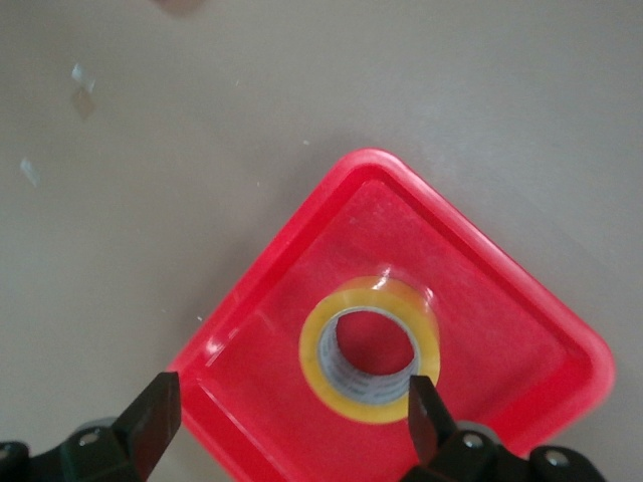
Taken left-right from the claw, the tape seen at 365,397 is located 5 cm to the right.
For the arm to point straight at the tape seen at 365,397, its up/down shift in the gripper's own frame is 8 cm down.
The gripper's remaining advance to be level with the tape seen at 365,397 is 15 cm.
